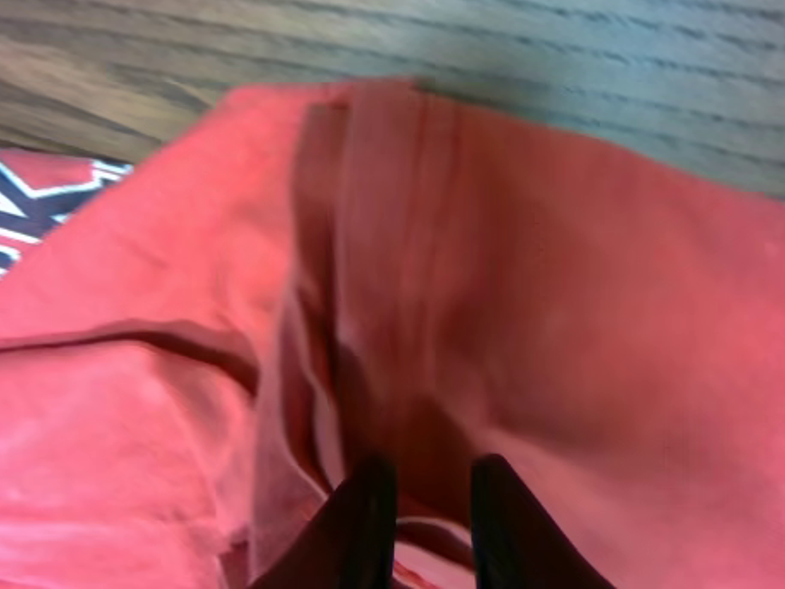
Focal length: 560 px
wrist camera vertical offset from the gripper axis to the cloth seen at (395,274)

20 millimetres up

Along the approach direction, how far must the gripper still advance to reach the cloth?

43 millimetres

